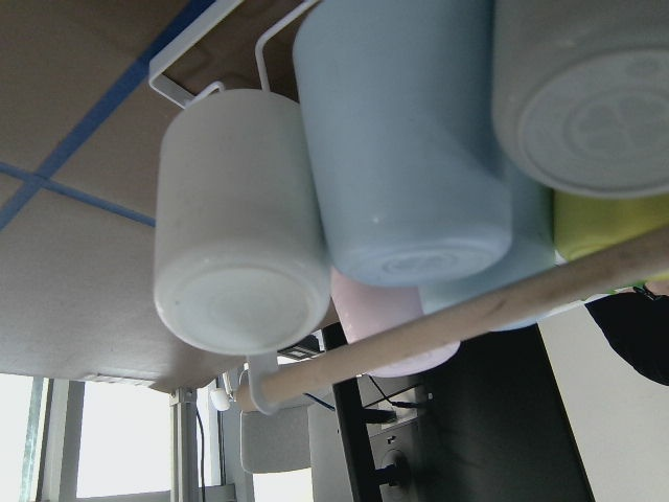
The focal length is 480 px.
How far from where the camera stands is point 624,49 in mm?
99

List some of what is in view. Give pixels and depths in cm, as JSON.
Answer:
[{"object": "white cup", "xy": [241, 242], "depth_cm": 14.1}]

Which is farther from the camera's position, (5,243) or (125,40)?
(5,243)

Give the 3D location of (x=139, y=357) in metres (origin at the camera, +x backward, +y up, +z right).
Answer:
(-0.641, -0.143, -0.260)

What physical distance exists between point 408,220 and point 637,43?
0.208 ft

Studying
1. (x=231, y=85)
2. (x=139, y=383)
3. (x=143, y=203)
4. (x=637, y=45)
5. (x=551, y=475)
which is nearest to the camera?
(x=637, y=45)

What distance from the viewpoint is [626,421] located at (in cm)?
202.8

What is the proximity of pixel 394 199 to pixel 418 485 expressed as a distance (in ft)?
2.042

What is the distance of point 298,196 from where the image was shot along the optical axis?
155mm

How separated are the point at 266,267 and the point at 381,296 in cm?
11.6

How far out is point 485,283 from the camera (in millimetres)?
189

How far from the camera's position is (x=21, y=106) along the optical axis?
267 millimetres

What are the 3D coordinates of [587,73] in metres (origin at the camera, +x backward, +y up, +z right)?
(-0.105, 0.038, 0.055)

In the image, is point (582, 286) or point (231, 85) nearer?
point (582, 286)

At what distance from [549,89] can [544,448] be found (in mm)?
523

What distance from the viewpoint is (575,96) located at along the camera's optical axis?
4.33 inches

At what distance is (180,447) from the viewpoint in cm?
73.6

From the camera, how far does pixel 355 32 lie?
140 millimetres
